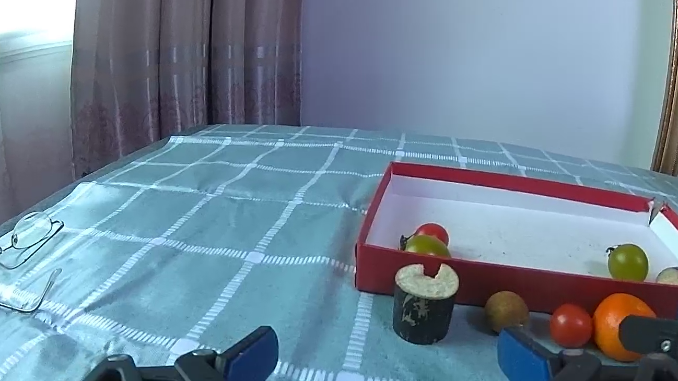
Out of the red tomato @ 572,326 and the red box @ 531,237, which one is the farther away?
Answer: the red box
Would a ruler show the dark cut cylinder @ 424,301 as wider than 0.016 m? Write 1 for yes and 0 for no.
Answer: 1
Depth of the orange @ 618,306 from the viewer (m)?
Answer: about 0.200 m
